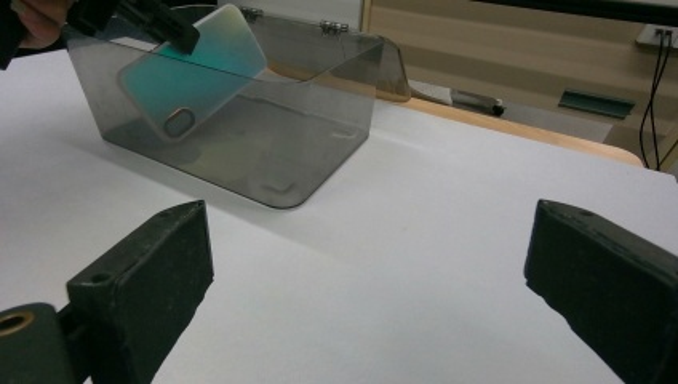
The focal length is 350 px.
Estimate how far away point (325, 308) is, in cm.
19.6
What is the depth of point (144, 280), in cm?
6.3
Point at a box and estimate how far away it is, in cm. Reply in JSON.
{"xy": [264, 148], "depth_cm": 23.5}
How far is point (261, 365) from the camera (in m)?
0.17
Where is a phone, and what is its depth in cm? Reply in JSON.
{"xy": [178, 84], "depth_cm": 23.9}
